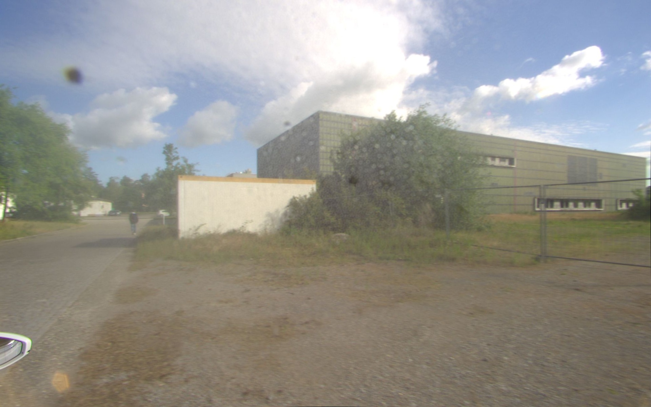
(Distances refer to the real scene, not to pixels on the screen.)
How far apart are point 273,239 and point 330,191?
553 centimetres

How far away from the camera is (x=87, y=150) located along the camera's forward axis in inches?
1404

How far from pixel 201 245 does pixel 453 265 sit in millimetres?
7939

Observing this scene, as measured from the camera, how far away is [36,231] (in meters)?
22.0

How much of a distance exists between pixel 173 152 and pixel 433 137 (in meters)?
59.6

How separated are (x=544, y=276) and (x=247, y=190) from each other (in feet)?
37.3

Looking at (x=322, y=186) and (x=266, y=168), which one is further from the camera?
(x=266, y=168)

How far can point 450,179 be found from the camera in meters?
17.4

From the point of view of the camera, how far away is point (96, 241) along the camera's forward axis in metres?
16.5

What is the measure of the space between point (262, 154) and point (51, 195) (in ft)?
83.9

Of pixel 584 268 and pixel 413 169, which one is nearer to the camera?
pixel 584 268

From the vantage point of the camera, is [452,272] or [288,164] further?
[288,164]

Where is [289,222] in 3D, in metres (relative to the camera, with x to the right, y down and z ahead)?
(-1.70, 0.56, 15.29)

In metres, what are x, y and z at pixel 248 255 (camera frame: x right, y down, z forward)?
(-2.39, 1.36, 10.32)

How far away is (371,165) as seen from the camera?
58.7 ft

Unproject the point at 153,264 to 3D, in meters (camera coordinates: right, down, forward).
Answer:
(-4.73, 1.45, 9.15)

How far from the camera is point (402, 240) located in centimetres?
1240

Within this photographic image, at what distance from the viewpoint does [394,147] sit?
56.9 ft

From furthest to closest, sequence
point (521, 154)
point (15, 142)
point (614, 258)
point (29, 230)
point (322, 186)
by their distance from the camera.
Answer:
1. point (521, 154)
2. point (15, 142)
3. point (29, 230)
4. point (322, 186)
5. point (614, 258)

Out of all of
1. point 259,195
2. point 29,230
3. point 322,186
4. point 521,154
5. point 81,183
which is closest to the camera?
point 259,195

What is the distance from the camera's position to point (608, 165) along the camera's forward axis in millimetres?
55265

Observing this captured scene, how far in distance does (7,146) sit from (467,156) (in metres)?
31.6

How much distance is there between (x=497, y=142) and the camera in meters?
43.0
